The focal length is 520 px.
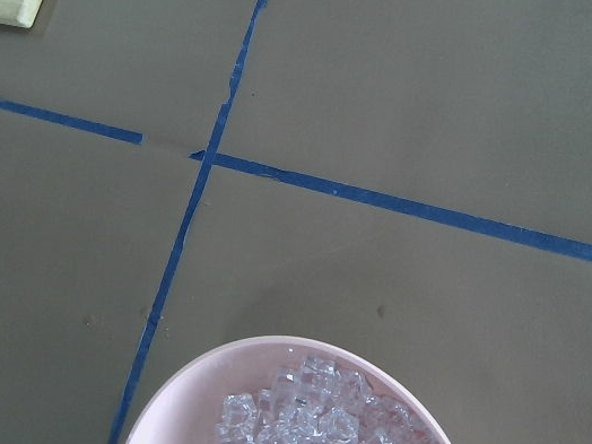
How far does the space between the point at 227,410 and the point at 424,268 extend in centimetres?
15.7

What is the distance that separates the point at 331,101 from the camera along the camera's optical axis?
393mm

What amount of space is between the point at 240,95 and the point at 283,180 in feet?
0.278

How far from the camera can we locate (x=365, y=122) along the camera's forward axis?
380 mm

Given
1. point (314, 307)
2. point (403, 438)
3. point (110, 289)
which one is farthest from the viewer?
point (110, 289)

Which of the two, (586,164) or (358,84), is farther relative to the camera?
(358,84)

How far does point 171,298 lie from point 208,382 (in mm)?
120

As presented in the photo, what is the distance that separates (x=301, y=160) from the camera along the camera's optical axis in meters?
0.395

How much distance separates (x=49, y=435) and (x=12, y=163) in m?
0.253

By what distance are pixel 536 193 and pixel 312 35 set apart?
208mm

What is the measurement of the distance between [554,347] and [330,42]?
267 millimetres

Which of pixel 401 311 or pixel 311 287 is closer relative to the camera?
pixel 401 311

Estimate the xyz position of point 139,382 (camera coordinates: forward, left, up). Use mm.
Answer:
(417, 122, -125)

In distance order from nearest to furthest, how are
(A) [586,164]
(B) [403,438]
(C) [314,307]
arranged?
(B) [403,438], (A) [586,164], (C) [314,307]

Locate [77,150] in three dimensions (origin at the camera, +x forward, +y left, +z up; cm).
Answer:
(48.3, 20.0, 6.5)

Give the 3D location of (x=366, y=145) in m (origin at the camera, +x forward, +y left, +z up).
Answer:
(0.377, -0.051, 0.056)

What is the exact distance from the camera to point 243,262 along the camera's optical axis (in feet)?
1.311

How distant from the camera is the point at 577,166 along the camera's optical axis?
1.054 ft

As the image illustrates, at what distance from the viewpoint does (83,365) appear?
1.446ft

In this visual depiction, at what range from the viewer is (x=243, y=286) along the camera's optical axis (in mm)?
396

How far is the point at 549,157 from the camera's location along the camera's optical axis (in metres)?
0.328

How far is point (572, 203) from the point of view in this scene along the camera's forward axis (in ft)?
1.047

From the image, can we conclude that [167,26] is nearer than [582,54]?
No
